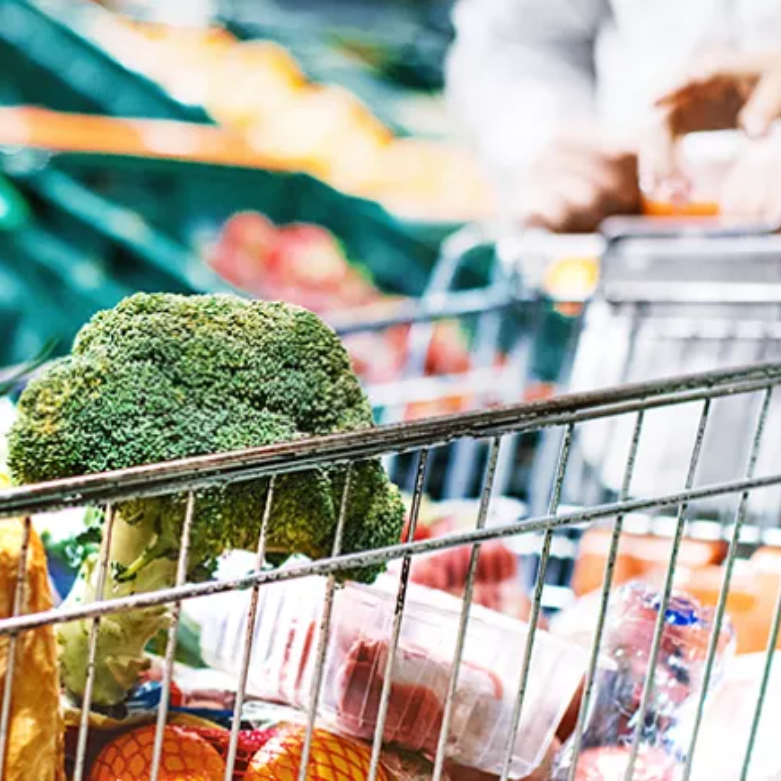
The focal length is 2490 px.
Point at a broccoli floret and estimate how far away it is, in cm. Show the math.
Pixel: (193, 413)
Edge pixels: (61, 629), (325, 327)
Span in the image = √((325 − 61)² + (629 − 327)²) = 401 px
Physical span ≈ 17.2 cm
Distance = focal length × physical span / span in the image = 2490 × 17.2 / 401 = 106.8 cm
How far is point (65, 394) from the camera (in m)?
1.058
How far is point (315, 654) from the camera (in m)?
1.164
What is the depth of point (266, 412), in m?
1.076
